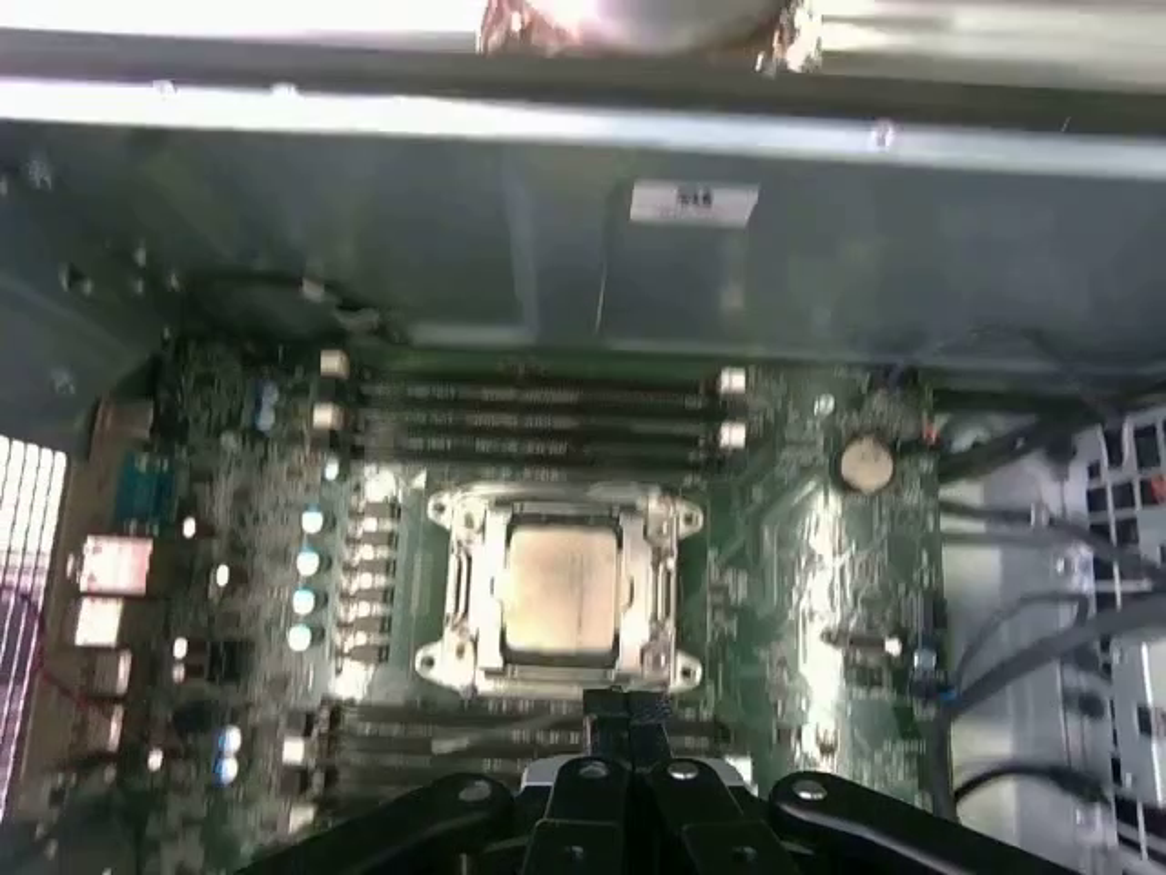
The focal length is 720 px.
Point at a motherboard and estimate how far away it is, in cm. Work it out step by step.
Location: (439, 542)
Edges: (168, 609), (939, 539)
Apparent size = sqrt((939 - 168)**2 + (609 - 539)**2) = 774 px
Real size ~ 29.3 cm
Distance = focal length * real size / apparent size = 720 * 29.3 / 774 = 27.3 cm
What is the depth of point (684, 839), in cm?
9.6
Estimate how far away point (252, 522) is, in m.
0.27
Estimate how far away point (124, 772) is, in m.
0.25
